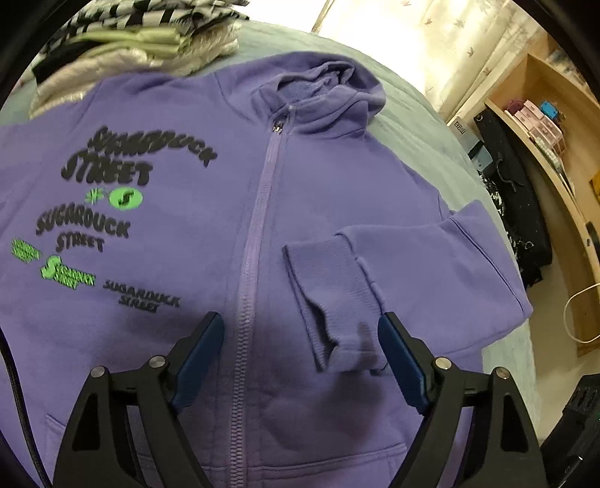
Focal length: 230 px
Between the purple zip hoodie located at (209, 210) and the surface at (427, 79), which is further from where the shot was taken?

The surface at (427, 79) is further away.

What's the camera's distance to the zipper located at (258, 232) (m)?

Close to 0.155 m.

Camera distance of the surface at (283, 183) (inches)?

7.3 in from the camera.

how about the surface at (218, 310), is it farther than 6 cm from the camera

Yes.

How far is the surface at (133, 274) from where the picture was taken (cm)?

10.8 cm from the camera.

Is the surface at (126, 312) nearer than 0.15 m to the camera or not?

Yes.

